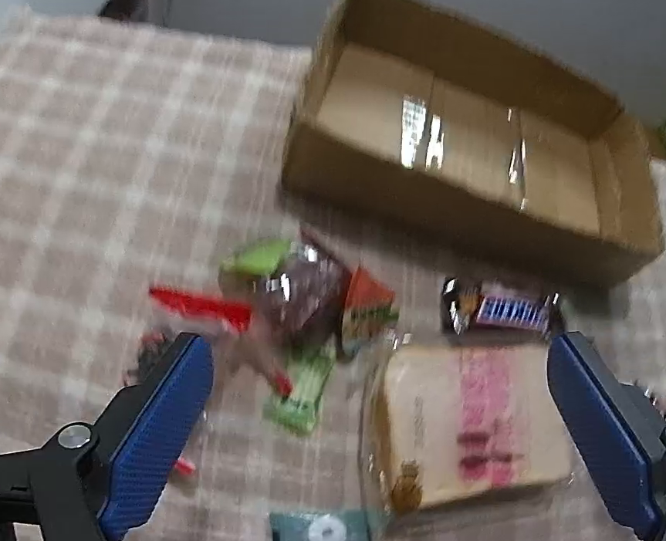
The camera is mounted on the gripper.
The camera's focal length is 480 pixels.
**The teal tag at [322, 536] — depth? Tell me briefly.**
Somewhere near 20.4 cm.

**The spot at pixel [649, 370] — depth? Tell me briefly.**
Somewhere near 29.3 cm.

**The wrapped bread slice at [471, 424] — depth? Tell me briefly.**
Somewhere near 20.9 cm.

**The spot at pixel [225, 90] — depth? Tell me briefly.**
Somewhere near 31.1 cm.

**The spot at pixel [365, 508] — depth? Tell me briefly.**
Somewhere near 21.6 cm.

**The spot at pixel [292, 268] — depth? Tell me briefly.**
Somewhere near 23.3 cm.

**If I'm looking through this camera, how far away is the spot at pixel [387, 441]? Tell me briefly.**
Approximately 20.4 cm.

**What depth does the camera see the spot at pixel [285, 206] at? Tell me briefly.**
About 28.4 cm from the camera.

